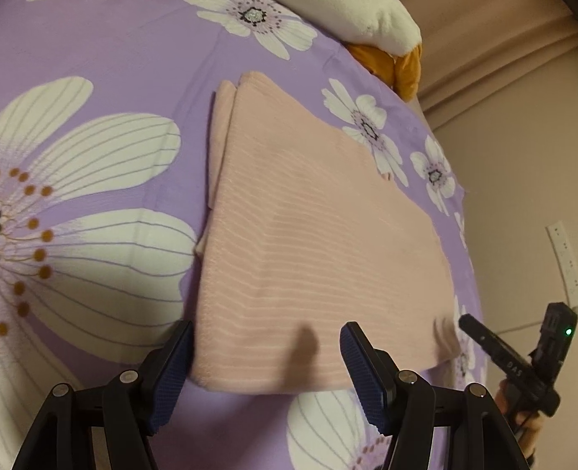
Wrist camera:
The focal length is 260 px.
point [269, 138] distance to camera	182 millimetres
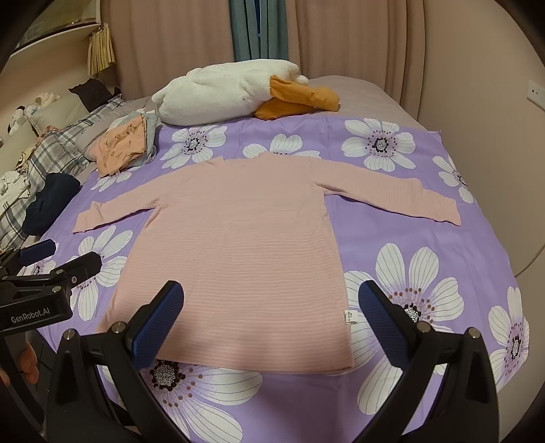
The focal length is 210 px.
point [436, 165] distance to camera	473 millimetres
